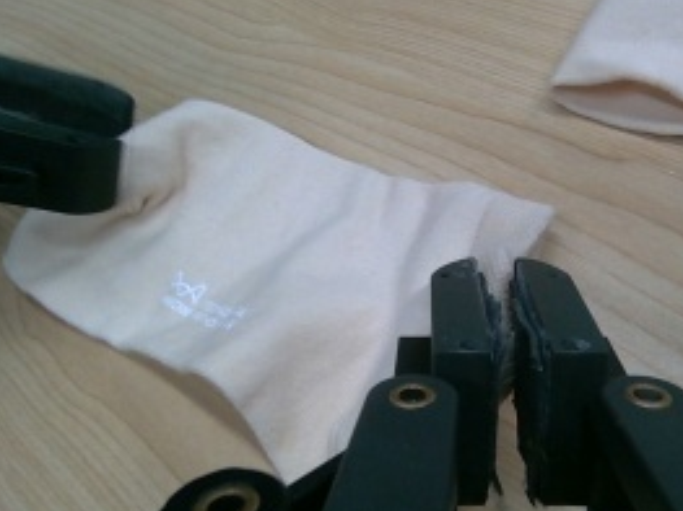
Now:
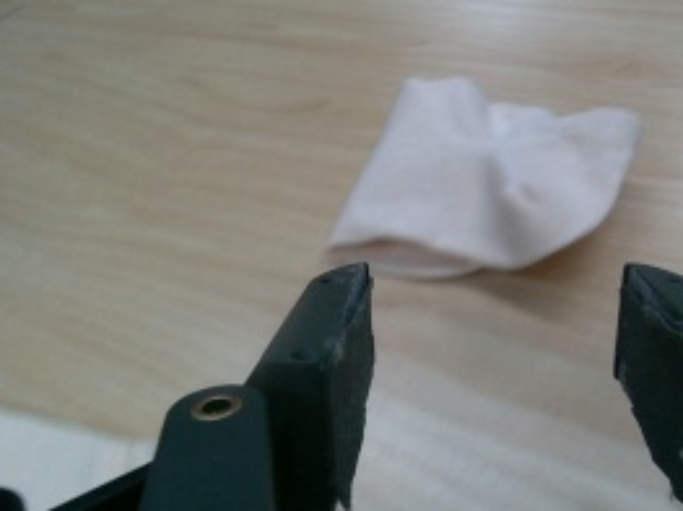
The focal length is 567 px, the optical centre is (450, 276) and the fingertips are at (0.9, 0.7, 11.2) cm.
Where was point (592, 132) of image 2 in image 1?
out of view
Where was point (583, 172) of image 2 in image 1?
out of view
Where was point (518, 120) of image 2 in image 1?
out of view
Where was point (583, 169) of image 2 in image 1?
out of view
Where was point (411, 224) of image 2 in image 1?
[661, 67]
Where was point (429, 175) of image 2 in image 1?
out of view
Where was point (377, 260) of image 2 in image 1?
[605, 109]
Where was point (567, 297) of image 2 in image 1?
out of view
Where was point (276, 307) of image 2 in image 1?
[481, 147]
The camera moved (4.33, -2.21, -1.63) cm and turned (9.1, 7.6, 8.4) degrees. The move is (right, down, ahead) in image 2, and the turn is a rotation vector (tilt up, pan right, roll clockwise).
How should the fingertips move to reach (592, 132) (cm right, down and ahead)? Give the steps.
Same point in image 1: out of view, so can't triangulate
Estimated depth ≈ 19.1 cm
Right of the camera = (x - centre x) × depth / focal length = (592 - 450) × 19.1 / 567 = 4.8 cm
Down from the camera = (y - centre y) × depth / focal length = (132 - 276) × 19.1 / 567 = -4.9 cm
From the fingertips = (right, down, depth) - fingertips = (4.8, -4.9, 19.1) - (0.9, 0.7, 11.2) = (3.9, -5.6, 7.9) cm
Between the fingers? no
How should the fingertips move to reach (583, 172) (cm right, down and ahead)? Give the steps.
Same point in image 1: out of view, so can't triangulate
Estimated depth ≈ 18.1 cm
Right of the camera = (x - centre x) × depth / focal length = (583 - 450) × 18.1 / 567 = 4.2 cm
Down from the camera = (y - centre y) × depth / focal length = (172 - 276) × 18.1 / 567 = -3.3 cm
From the fingertips = (right, down, depth) - fingertips = (4.2, -3.3, 18.1) - (0.9, 0.7, 11.2) = (3.3, -4.0, 6.9) cm
Between the fingers? no
